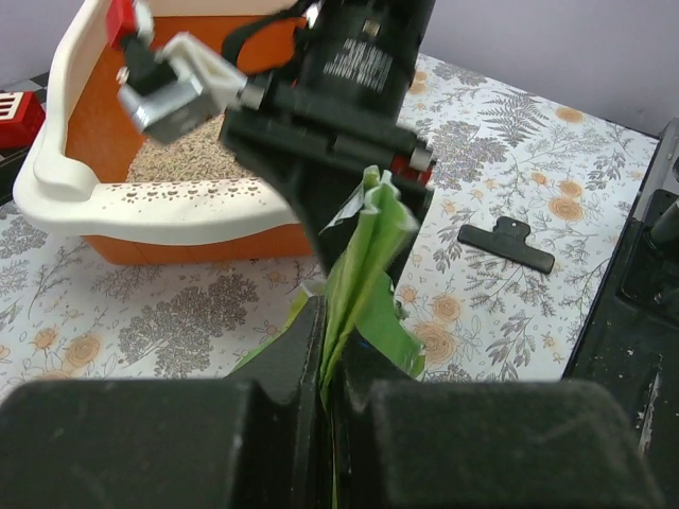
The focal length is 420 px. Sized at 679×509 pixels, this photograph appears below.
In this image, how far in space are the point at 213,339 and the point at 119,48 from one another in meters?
0.250

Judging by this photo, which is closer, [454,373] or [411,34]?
[411,34]

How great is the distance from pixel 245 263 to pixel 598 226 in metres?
0.405

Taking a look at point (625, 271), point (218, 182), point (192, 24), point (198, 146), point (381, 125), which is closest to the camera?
point (381, 125)

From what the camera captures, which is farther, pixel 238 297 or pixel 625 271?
pixel 625 271

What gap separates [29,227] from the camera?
0.448m

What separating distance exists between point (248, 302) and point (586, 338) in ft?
1.055

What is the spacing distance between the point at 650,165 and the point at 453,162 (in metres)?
0.273

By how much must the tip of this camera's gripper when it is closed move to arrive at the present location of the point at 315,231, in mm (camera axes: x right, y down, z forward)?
(-6, -31, 48)

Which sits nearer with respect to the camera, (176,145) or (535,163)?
(176,145)

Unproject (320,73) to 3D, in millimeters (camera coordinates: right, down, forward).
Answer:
(-5, -87, 195)

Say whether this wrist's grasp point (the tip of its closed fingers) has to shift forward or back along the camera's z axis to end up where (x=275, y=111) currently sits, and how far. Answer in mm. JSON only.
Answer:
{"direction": "forward", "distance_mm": 37}

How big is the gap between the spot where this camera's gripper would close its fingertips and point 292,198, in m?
0.065

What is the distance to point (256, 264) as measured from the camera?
0.428 metres

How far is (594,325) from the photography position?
399 mm

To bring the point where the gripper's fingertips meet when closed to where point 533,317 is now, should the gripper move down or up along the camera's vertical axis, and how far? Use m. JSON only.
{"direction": "down", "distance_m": 0.039}

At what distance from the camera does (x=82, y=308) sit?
38.9 centimetres

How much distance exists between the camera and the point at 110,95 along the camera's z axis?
464 millimetres

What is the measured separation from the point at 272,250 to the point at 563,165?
40.7cm

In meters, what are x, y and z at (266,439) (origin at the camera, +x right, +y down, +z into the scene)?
(-0.006, 0.018, 0.040)

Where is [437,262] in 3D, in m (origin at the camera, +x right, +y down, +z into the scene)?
(0.112, 0.004, 0.437)

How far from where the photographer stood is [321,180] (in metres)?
0.197

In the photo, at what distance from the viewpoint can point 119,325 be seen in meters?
0.379

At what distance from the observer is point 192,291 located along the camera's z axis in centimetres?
40.5

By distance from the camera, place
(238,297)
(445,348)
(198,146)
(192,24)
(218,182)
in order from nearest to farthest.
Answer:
(218,182) < (445,348) < (238,297) < (198,146) < (192,24)

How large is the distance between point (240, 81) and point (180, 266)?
26.7 cm

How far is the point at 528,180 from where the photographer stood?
0.526 m
